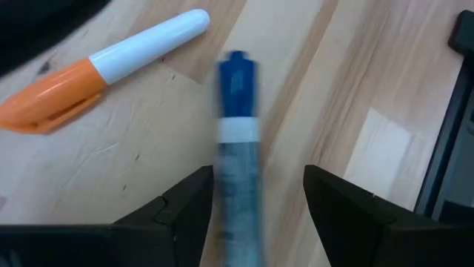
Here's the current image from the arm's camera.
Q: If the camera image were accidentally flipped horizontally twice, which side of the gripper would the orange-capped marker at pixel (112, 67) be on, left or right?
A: left
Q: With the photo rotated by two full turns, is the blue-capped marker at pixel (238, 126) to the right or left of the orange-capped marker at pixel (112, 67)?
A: right
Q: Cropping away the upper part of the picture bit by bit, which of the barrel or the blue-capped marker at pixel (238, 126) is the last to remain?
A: the barrel
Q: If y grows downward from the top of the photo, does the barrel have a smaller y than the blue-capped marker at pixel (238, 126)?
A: no
